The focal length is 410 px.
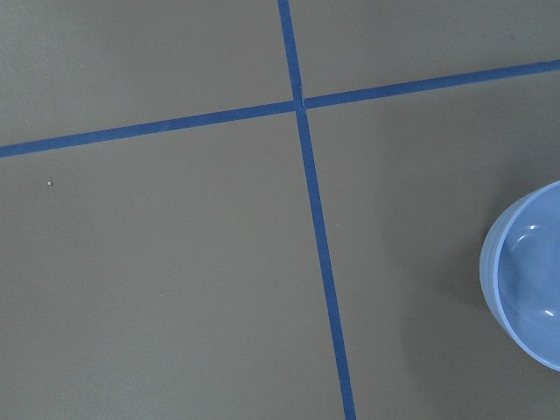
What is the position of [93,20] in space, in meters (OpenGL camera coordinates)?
(-0.169, 0.174, -0.367)

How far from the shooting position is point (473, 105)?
371 millimetres

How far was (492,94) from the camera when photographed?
0.372m

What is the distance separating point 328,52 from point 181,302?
26.2cm

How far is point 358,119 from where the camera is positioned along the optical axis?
0.370m

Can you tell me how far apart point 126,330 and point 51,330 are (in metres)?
0.068

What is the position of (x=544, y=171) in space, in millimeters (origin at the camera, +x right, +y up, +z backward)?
(242, 38, -372)

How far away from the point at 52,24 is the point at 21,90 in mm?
67

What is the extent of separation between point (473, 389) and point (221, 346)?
0.764 feet

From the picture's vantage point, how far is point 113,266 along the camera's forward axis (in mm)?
366

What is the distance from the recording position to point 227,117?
369 mm

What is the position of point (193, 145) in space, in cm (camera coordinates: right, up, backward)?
(-7.8, 6.0, -36.8)

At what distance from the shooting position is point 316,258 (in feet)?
1.211

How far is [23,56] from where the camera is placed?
0.366 m

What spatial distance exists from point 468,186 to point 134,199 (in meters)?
0.303

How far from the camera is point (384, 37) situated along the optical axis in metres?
0.371

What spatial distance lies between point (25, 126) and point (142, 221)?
0.136m

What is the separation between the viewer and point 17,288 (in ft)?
1.197
